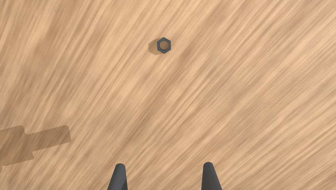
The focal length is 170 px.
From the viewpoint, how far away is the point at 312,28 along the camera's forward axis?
0.160 metres

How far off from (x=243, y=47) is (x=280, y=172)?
17.2cm

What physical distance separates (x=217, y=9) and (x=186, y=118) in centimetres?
11.4

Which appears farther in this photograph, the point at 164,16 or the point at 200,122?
the point at 200,122

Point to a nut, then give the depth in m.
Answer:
[160, 49], 0.162 m

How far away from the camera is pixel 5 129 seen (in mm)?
204

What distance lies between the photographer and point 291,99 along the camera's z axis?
18.6 centimetres

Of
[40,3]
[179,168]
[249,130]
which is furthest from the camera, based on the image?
[179,168]

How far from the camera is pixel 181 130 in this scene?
202mm

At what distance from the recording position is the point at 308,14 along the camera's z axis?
156mm

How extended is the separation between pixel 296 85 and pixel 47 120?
0.276 metres

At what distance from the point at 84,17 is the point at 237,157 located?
0.751ft

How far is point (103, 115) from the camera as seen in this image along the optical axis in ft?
0.643

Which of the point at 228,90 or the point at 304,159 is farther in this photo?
the point at 304,159

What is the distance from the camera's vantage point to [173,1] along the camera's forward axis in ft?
0.502

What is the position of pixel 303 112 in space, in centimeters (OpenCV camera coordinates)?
(15.0, 2.0, 19.2)

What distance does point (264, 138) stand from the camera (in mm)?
205

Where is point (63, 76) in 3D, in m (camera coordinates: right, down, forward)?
(-0.108, -0.020, 0.179)
